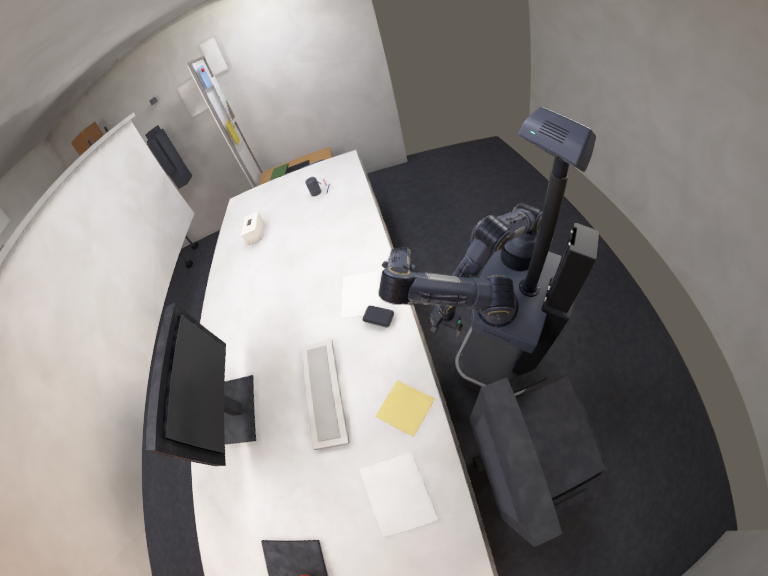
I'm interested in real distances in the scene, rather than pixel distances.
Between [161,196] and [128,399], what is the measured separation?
1.70 m

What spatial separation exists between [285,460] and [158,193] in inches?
91.71

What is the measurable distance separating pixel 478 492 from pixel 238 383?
4.916ft

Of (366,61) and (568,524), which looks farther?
(366,61)

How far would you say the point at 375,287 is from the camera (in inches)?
58.74

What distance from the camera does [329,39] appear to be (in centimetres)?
212.3

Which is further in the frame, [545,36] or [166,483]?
[545,36]

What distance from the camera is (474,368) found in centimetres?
162.2

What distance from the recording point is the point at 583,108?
2.27 m

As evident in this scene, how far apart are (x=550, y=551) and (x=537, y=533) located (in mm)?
1270

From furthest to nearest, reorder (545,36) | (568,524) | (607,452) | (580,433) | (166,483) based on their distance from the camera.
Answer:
(545,36)
(166,483)
(607,452)
(568,524)
(580,433)

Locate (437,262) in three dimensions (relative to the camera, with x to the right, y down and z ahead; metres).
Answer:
(0.453, -0.216, 2.452)

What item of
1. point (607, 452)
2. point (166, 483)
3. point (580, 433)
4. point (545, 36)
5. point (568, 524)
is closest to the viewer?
point (580, 433)

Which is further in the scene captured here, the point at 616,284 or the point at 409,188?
the point at 409,188

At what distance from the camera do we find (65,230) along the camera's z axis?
934 millimetres

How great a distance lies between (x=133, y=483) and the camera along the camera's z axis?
3.052 ft

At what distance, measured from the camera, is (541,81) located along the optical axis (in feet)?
8.85

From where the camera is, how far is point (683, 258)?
64.63 inches

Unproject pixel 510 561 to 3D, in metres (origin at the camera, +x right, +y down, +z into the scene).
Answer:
(0.743, 1.606, 1.069)

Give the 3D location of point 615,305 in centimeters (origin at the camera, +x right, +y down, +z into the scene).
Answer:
(185.4, 14.0, 183.6)

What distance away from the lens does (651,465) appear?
1105 millimetres

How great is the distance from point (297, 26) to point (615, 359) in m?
3.94

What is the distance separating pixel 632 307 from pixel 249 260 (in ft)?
9.71
